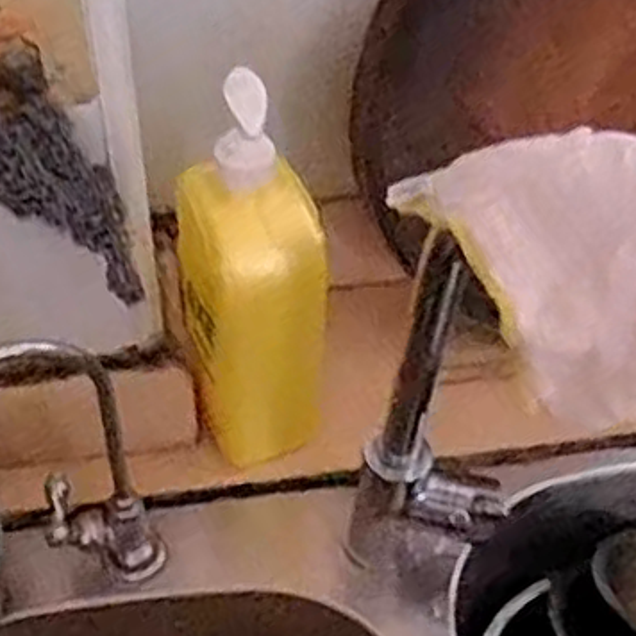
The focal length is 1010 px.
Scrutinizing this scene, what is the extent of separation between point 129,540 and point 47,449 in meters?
0.092

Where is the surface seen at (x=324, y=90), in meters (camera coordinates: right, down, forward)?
(0.004, -0.156, 0.699)

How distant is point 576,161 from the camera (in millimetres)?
405

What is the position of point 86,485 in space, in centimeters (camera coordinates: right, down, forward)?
(-16.3, 11.8, 69.8)

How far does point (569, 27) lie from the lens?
0.662m

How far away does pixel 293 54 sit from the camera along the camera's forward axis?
0.691 m

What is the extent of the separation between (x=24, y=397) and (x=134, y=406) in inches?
2.93

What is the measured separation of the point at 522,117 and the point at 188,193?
244 mm

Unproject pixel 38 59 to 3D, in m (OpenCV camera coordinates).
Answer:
(-0.139, -0.129, 0.496)

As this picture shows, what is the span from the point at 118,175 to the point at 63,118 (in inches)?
2.02

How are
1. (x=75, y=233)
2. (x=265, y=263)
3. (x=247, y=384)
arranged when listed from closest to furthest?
(x=75, y=233), (x=265, y=263), (x=247, y=384)

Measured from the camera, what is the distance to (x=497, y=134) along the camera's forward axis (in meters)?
0.691

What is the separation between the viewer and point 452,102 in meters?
0.682

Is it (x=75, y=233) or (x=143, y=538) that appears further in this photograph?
(x=143, y=538)

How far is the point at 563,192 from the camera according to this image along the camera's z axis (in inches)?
16.15

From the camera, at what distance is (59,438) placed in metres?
0.689

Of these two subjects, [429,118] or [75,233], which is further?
[429,118]

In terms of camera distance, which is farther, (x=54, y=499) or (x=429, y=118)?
(x=429, y=118)

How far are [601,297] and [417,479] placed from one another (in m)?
0.221

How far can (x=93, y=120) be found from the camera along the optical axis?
0.528m

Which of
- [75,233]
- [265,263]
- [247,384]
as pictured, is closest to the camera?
[75,233]

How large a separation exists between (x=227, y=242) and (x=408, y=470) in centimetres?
17.4

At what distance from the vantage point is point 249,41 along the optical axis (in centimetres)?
68.7
